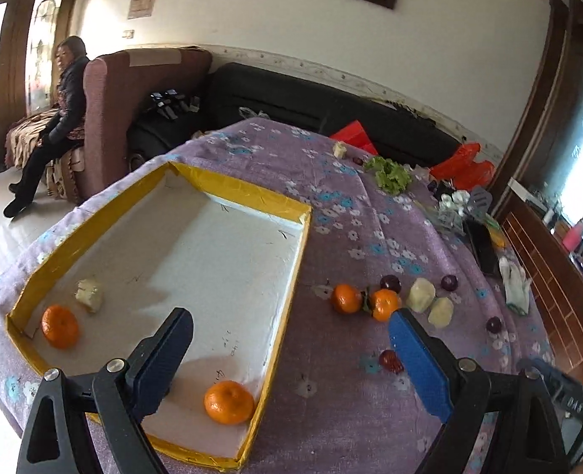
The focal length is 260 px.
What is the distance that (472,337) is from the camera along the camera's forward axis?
0.936 ft

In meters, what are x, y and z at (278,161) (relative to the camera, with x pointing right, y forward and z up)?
(-0.027, 0.533, 0.160)

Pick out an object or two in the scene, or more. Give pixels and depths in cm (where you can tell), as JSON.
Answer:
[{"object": "pale fruit chunk", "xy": [89, 294], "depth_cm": 16.9}, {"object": "person", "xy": [68, 97]}, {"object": "yellow-rimmed white tray", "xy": [242, 188], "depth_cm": 35.0}]

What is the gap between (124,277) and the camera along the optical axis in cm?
22.1

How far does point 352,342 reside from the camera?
245 millimetres

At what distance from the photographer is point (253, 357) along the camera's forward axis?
0.674ft

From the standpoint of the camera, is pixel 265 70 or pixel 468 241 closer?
pixel 468 241

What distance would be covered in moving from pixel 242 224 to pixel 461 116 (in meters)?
1.86

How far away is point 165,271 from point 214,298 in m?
0.06

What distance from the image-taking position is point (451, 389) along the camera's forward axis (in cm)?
5.7

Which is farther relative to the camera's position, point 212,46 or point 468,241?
point 212,46

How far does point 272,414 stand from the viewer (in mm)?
171

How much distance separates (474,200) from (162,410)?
664 mm

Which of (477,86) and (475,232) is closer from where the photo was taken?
(475,232)

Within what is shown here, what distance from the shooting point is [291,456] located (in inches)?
5.64

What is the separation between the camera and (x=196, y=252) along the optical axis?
0.28m

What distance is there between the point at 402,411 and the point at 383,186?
0.48 m

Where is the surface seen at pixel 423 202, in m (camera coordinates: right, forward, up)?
(0.329, 0.584, 0.086)
